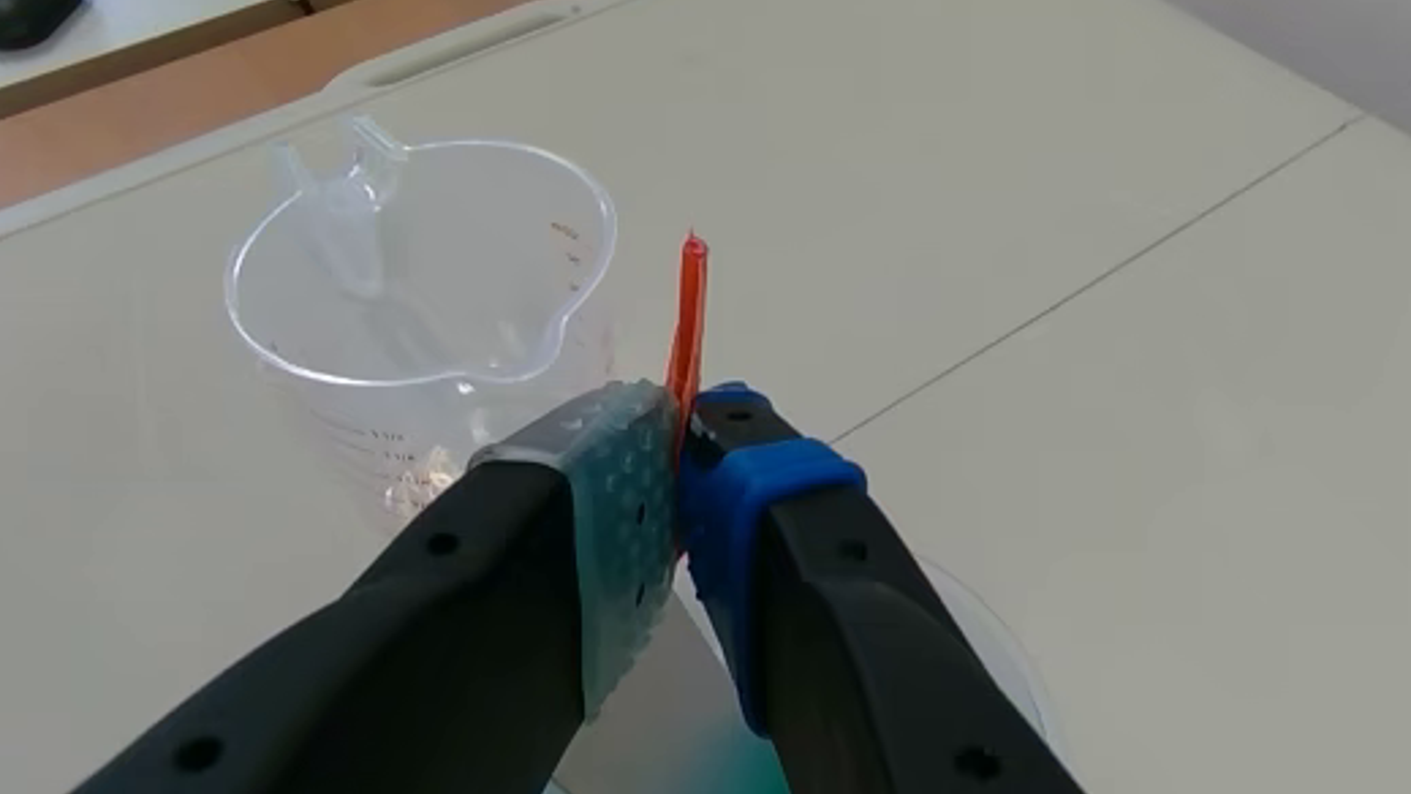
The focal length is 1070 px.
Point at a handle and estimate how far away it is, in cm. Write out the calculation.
Location: (523, 20)
Edges: (330, 91), (578, 0)
Size in the image = sqrt((578 - 330)^2 + (91 - 0)^2) = 264 px
True size ≈ 12.4 cm
Depth = focal length * true size / size in the image = 1070 * 12.4 / 264 = 50.3 cm
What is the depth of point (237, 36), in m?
0.878
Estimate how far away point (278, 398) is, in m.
0.350
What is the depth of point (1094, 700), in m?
0.290
